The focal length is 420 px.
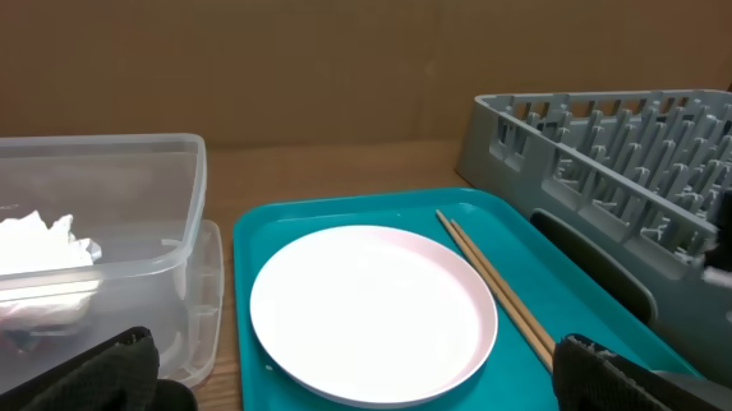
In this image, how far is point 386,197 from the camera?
1.548ft

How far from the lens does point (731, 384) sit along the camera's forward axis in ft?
0.947

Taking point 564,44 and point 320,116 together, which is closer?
point 320,116

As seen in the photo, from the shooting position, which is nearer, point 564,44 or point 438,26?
point 438,26

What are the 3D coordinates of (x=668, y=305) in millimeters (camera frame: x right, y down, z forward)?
(235, 78, 324)

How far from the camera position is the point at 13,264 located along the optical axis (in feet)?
0.894

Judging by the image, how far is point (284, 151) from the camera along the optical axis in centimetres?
59.5

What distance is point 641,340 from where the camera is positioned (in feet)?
1.055

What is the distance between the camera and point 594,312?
0.353 meters

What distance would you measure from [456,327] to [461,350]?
0.87 inches

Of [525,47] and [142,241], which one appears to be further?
[525,47]

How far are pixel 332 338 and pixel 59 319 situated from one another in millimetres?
168

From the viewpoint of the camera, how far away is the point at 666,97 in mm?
664

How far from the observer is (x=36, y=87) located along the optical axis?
0.490m

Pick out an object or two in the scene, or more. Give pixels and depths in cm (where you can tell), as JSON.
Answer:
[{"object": "grey dishwasher rack", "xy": [612, 139], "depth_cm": 58.4}, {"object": "pale plate", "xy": [373, 312], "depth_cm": 33.0}, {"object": "clear tub", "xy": [178, 229]}]

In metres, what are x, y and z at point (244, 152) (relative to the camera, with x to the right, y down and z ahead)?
(-0.171, -0.075, 0.581)

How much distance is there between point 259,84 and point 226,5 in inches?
4.07

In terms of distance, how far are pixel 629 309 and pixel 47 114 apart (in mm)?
671
